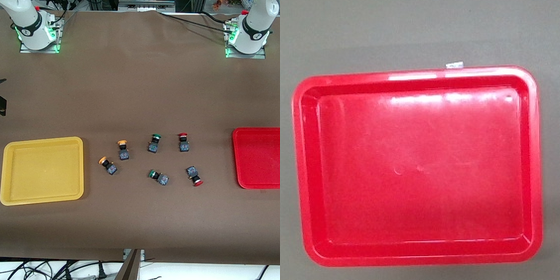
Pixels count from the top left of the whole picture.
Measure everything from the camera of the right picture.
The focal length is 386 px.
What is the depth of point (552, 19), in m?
0.52
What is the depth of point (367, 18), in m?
0.53
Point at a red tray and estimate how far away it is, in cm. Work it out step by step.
Position in the image: (419, 164)
Endpoints: (298, 171), (540, 163)
Apparent size = sqrt((540 - 298)^2 + (171 - 163)^2) = 242 px
Actual size: about 32.8 cm
Depth = focal length * actual size / apparent size = 386 * 32.8 / 242 = 52.3 cm
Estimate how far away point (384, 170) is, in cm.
54.5
